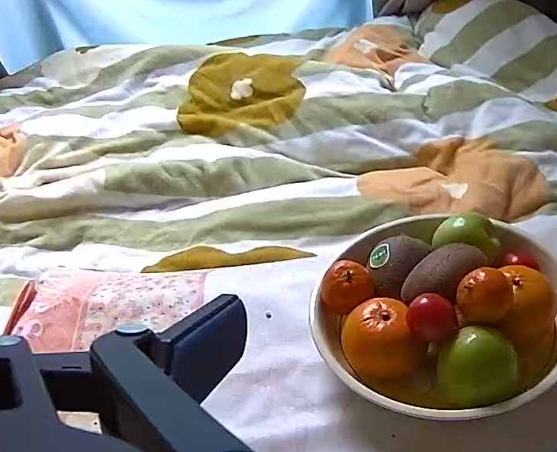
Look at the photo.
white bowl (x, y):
330,358
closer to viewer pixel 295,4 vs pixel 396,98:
pixel 396,98
